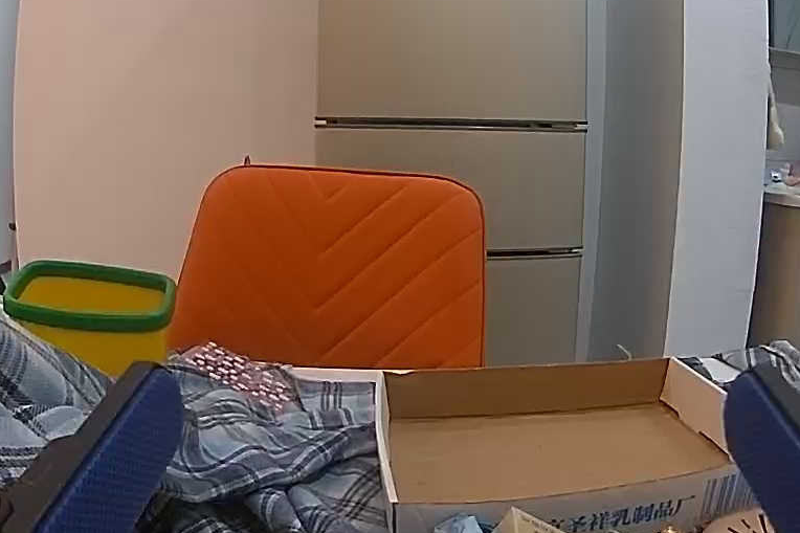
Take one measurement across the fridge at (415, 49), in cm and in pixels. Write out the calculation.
Physical size ~ 50.6 cm
Edge pixels: (319, 47), (585, 55)
Size in the image = sqrt((585 - 319)**2 + (55 - 47)**2) = 266 px
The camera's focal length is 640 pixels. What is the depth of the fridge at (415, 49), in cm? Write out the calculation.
Distance from the camera = focal length * physical size / size in the image = 640 * 50.6 / 266 = 121.7 cm
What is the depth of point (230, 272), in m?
0.684
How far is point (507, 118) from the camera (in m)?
1.197
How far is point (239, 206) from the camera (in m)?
0.699
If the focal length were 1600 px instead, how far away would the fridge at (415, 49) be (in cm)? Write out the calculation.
Distance from the camera = focal length * physical size / size in the image = 1600 * 50.6 / 266 = 304.4 cm
